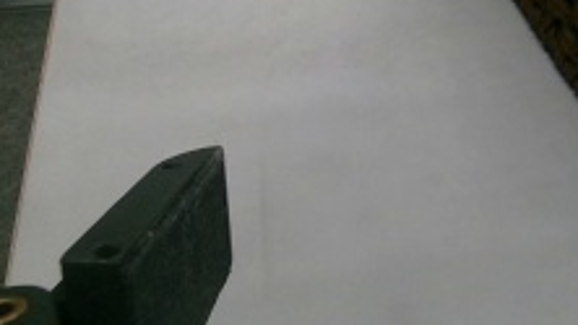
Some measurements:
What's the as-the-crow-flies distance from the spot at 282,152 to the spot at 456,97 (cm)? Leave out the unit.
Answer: 7.4
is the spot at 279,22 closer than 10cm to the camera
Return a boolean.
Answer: False
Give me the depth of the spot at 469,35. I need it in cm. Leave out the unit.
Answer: 24.2
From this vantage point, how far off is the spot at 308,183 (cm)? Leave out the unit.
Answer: 19.8
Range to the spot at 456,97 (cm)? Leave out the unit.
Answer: 22.0
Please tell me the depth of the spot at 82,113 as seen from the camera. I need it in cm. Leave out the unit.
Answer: 22.0
